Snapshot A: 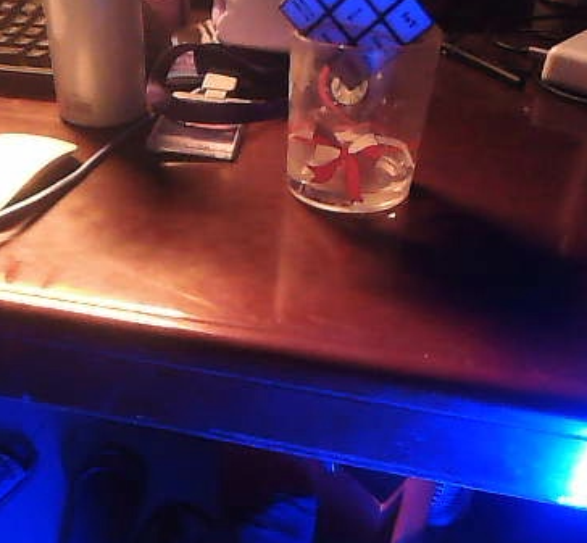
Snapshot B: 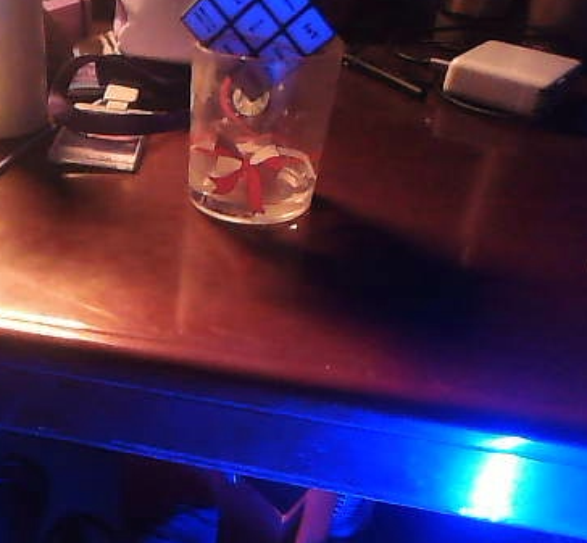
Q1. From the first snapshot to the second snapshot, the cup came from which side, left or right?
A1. right

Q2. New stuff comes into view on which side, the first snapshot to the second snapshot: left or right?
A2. right

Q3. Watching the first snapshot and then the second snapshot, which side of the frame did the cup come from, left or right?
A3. right

